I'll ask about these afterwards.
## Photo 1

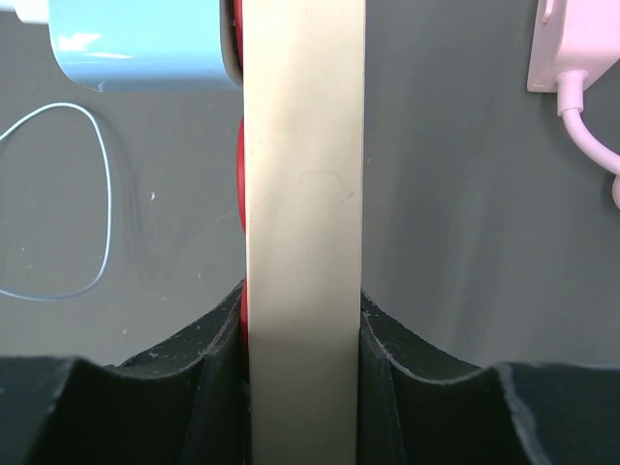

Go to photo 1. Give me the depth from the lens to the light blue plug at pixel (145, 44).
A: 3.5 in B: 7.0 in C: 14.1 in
A
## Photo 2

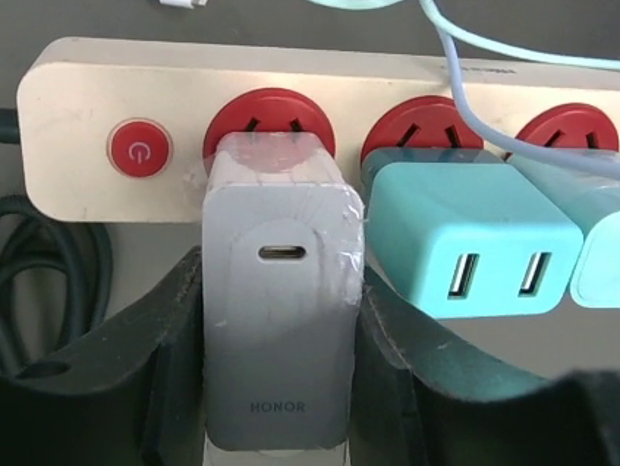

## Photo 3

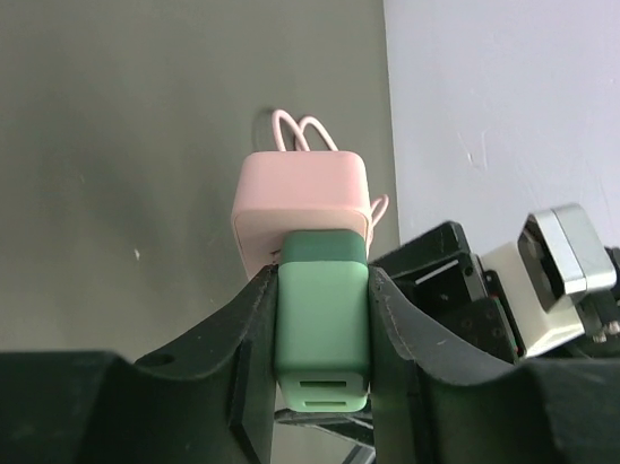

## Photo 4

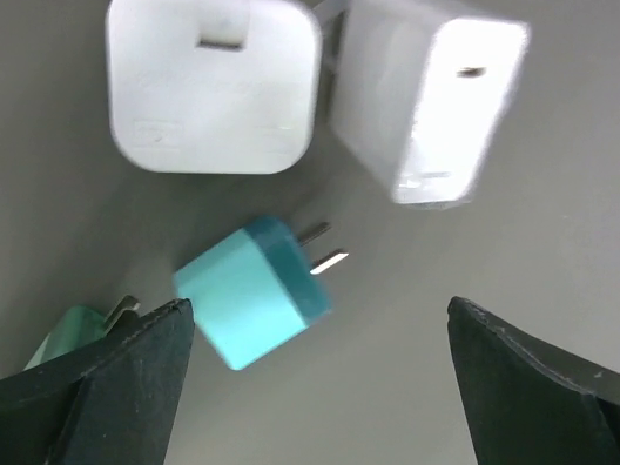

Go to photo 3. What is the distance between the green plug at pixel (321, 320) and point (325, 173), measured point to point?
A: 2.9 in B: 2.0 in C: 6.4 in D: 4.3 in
B
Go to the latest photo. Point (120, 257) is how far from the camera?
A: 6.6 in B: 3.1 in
A
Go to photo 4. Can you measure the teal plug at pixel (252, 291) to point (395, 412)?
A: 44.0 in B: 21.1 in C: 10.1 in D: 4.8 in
D
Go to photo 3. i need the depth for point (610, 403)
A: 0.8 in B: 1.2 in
B
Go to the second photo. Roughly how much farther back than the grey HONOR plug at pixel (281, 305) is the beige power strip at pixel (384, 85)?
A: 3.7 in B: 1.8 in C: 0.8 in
B
